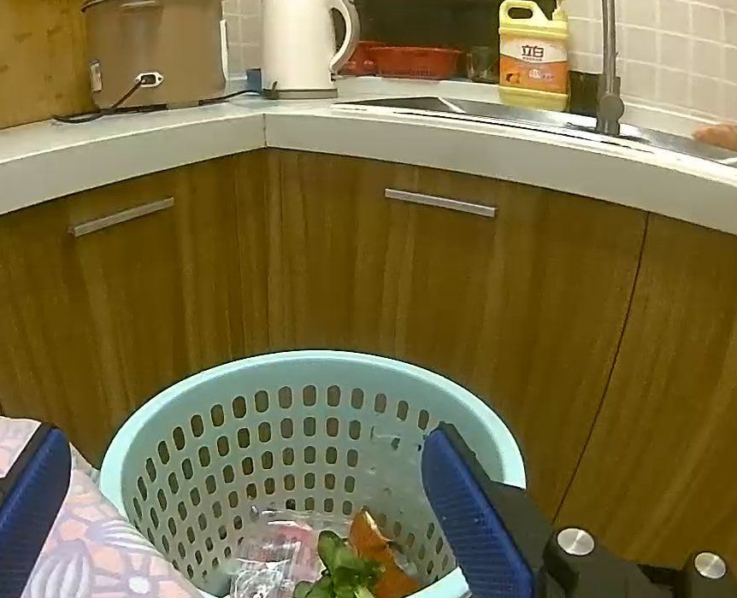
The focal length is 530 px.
Which is closest to the camera between the basket @ (310, 403) and the point at (669, 458)?
Answer:
basket @ (310, 403)
Which is closest to the camera between the point at (602, 107) and the point at (420, 57)?
Answer:
point at (602, 107)
Which is closest to the camera between the point at (374, 513) and the point at (214, 195)?
Answer:
point at (374, 513)
Which is closest to the camera between the point at (205, 258) and the point at (288, 85)?
Answer:
point at (205, 258)
Estimate how far the basket @ (310, 403) lies from the point at (420, 57) in the physical scene. (Unit: centimetres)
Answer:
93.2
